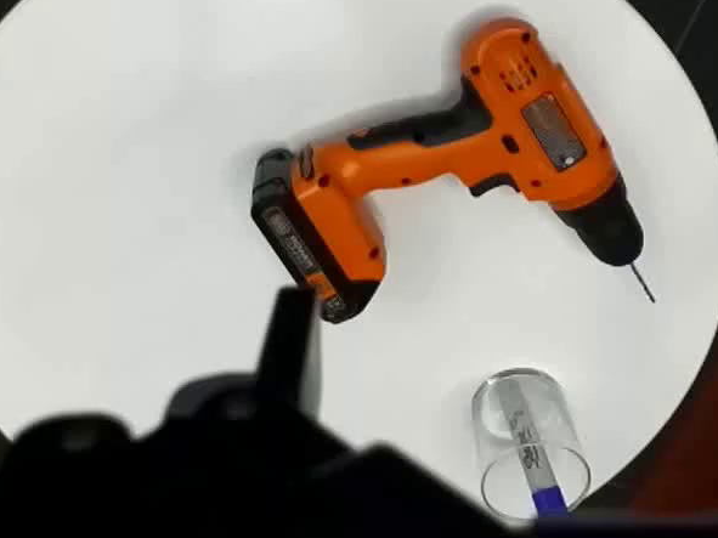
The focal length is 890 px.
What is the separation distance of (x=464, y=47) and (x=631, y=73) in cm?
11.8

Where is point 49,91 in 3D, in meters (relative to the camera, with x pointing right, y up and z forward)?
(-0.202, 0.116, 0.585)

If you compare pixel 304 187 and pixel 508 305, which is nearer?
pixel 304 187

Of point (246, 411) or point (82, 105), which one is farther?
point (82, 105)

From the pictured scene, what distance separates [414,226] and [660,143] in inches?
7.33

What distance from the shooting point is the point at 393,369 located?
73.0 centimetres

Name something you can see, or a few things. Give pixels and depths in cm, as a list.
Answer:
- pen (525,442): 68.7 cm

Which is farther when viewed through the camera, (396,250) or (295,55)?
(396,250)

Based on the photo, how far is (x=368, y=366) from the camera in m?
0.727

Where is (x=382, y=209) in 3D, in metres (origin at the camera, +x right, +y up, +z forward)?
(0.017, 0.044, 0.651)

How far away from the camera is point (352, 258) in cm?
58.3

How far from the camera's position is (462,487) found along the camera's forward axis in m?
0.799

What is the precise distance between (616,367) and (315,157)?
323 mm

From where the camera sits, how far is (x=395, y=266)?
67.8cm

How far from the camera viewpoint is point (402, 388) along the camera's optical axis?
2.424 feet

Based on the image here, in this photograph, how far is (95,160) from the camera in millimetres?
618

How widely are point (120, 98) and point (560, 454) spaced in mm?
421

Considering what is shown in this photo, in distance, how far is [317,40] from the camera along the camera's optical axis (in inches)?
22.79
